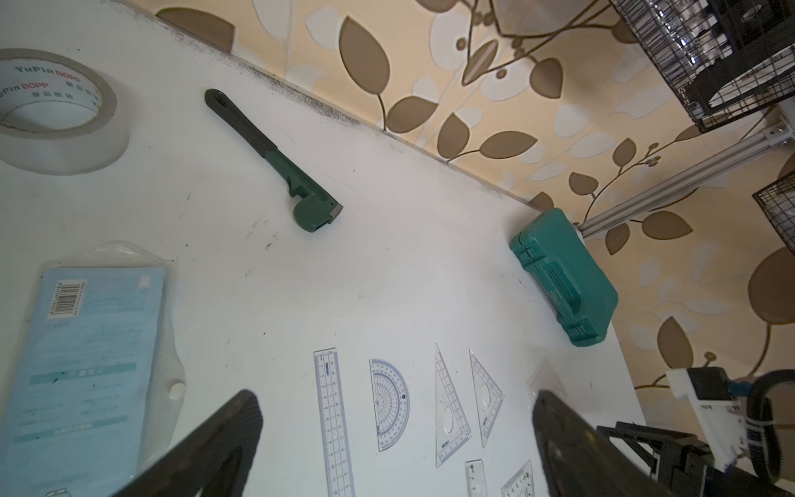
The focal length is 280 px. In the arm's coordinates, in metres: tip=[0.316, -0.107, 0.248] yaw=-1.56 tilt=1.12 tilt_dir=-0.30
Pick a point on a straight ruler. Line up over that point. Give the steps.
Straight ruler: pixel (331, 417)
Going straight down, the gripper lands at: (268, 424)
Gap right in the image ~ 0.061 m
Gap up in the image ~ 0.006 m
Image right, in the arm's axes = (cos(yaw), sin(yaw)) = (cos(-1.56), sin(-1.56)) = (0.011, -1.000)
Image up, in the arm's axes = (-sin(yaw), cos(yaw)) = (1.000, 0.011)
Move = gap right * image right + gap up * image up = 0.061 * (0.011, -1.000) + 0.006 * (1.000, 0.011) = (0.007, -0.061) m
New position = tip + move = (0.316, -0.107) + (0.007, -0.061) = (0.323, -0.168) m
Length of the move = sqrt(0.007**2 + (-0.061)**2) = 0.061 m
Lined up before the move (within 0.02 m)? 0.061 >= 0.02, so no
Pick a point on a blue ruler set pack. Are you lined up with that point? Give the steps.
Blue ruler set pack: pixel (86, 344)
Going straight down, the gripper lands at: (268, 424)
Gap right in the image ~ -0.152 m
Gap up in the image ~ 0.051 m
Image right, in the arm's axes = (cos(yaw), sin(yaw)) = (cos(-1.56), sin(-1.56)) = (0.011, -1.000)
Image up, in the arm's axes = (-sin(yaw), cos(yaw)) = (1.000, 0.011)
Move = gap right * image right + gap up * image up = -0.152 * (0.011, -1.000) + 0.051 * (1.000, 0.011) = (0.049, 0.153) m
New position = tip + move = (0.316, -0.107) + (0.049, 0.153) = (0.365, 0.046) m
Length of the move = sqrt(0.049**2 + 0.153**2) = 0.161 m
Lined up (within 0.02 m)? 0.161 >= 0.02, so no
